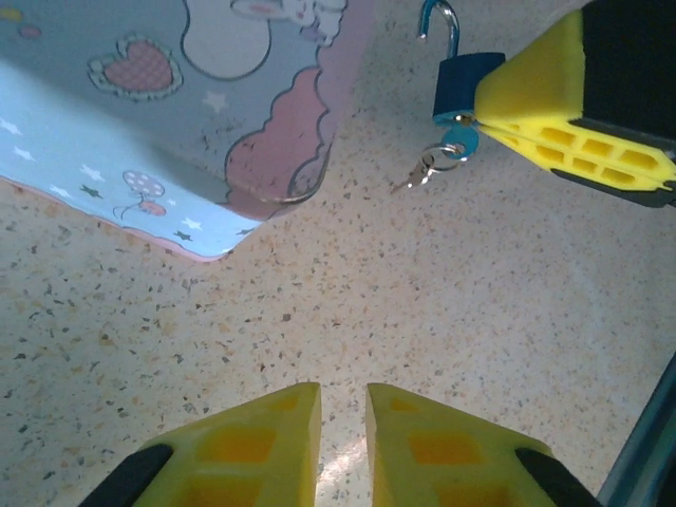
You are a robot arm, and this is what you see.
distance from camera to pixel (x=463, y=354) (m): 0.224
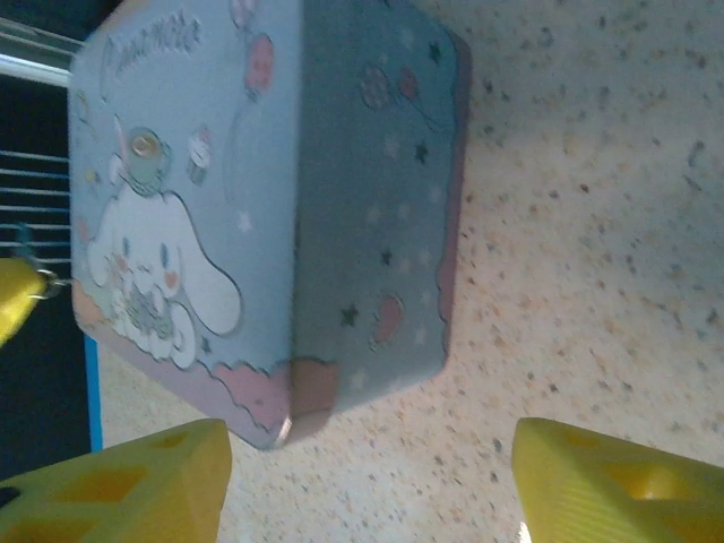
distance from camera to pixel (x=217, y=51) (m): 0.114
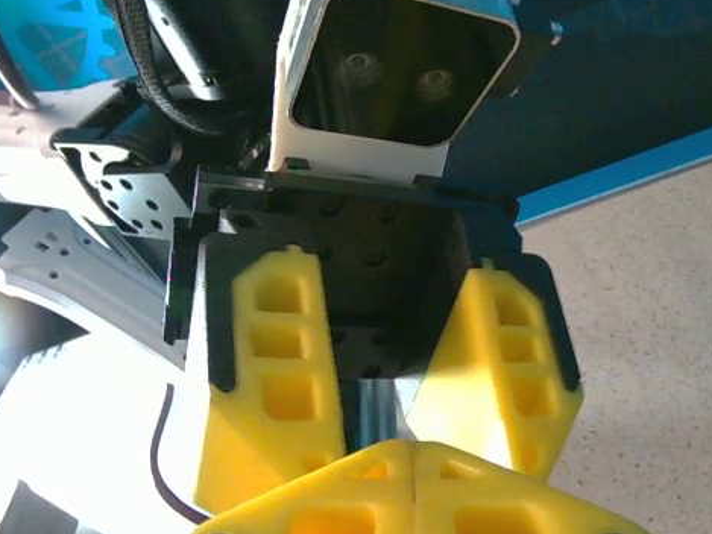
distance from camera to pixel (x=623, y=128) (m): 0.694
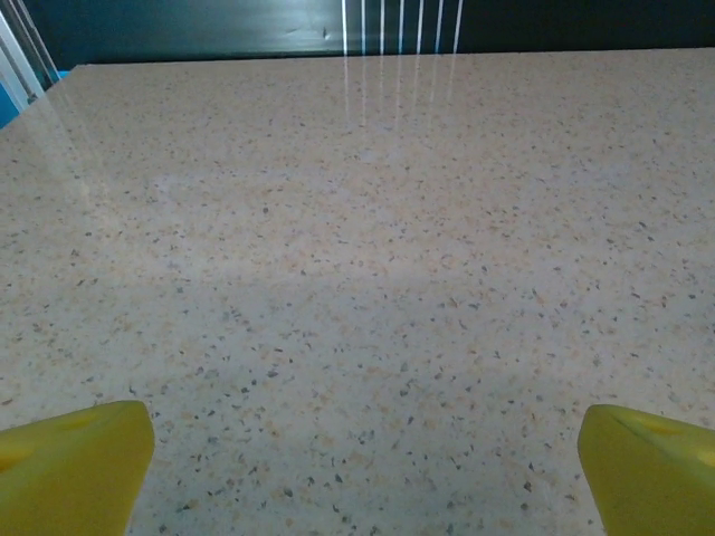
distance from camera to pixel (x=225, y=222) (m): 0.248
